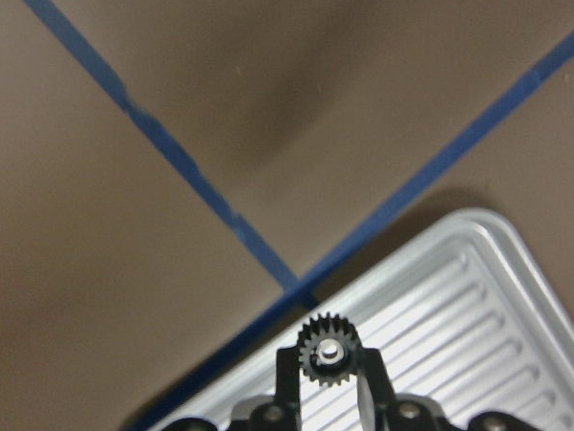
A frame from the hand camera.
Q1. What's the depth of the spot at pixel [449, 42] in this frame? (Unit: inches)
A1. 8.7

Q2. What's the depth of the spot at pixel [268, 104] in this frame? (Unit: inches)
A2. 8.8

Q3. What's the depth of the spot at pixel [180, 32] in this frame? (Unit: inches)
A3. 8.5

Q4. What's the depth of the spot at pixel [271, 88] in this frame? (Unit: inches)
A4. 8.7

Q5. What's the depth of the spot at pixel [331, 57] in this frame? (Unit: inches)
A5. 8.7

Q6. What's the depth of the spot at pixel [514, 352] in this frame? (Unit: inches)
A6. 9.9

